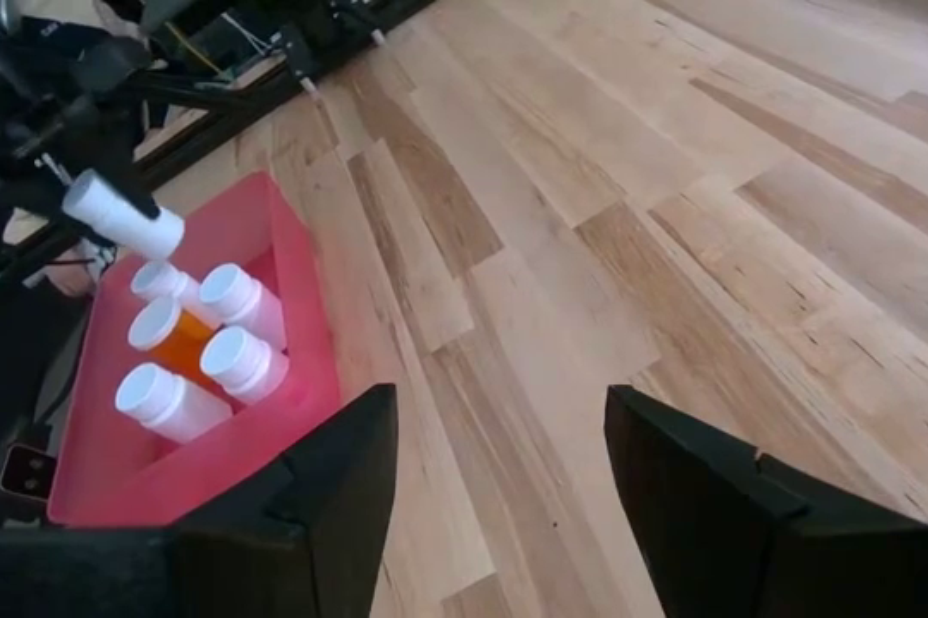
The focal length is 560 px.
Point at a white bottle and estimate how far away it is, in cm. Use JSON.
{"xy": [177, 411], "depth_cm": 37.3}
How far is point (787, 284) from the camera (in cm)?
29.0
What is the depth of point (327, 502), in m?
0.065
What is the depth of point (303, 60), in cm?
70.0
